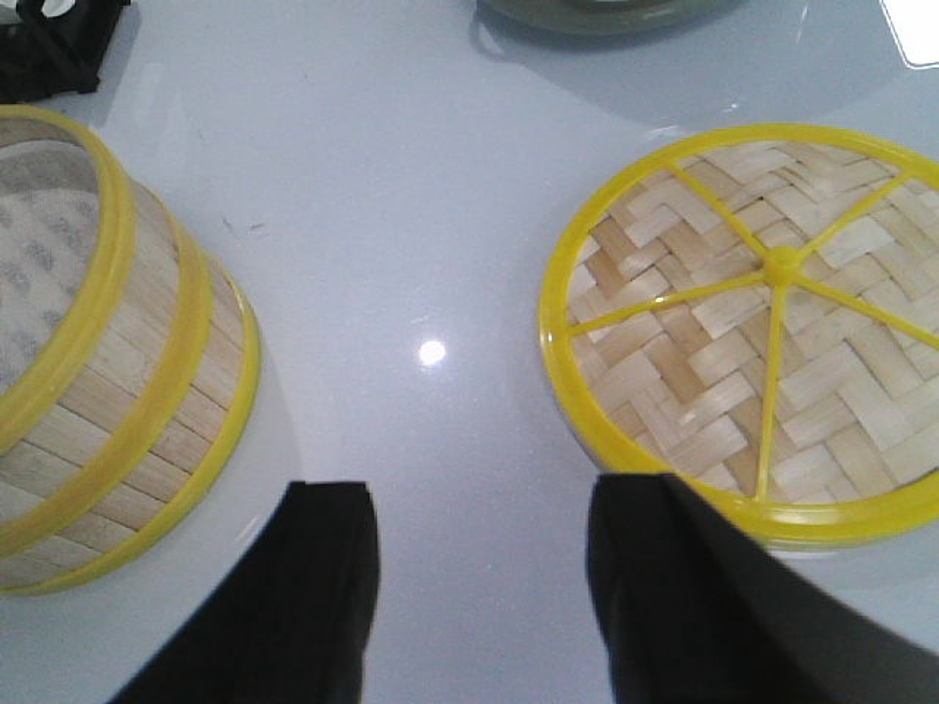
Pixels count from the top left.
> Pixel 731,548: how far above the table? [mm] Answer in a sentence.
Relative to the table, the height of pixel 731,548 is 239 millimeters.
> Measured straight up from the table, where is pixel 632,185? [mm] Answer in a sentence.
Relative to the table, the height of pixel 632,185 is 22 millimeters.
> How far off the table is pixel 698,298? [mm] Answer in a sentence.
Pixel 698,298 is 37 millimeters above the table.
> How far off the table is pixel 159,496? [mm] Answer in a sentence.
Pixel 159,496 is 25 millimeters above the table.
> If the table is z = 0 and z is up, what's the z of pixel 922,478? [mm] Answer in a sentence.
Pixel 922,478 is 23 millimeters above the table.
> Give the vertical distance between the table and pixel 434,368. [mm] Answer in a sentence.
Relative to the table, the height of pixel 434,368 is 0 millimeters.
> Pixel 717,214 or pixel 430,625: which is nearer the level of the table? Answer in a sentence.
The one that's lower is pixel 430,625.
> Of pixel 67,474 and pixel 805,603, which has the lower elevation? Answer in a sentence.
The one that's lower is pixel 67,474.
